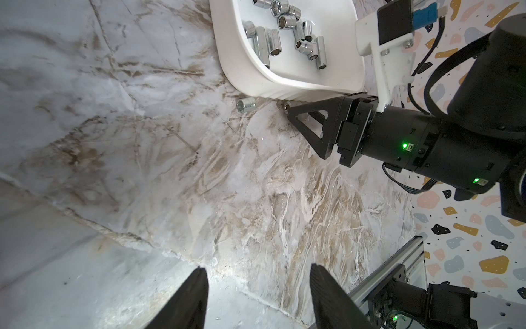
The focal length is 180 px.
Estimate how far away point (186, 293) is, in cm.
7.5
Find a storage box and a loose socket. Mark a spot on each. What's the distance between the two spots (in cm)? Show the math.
Storage box: at (256, 80), depth ≈ 19.0 cm
Loose socket: at (246, 104), depth ≈ 21.9 cm
Offset in the image plane ≈ 1.9 cm
Depth offset = 21.9 − 19.0 = 2.9 cm
Total distance = √(offset in the image plane² + depth offset²) = √(1.9² + 2.9²) = 3.5 cm
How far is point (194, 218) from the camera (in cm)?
18.8
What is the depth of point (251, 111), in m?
0.239
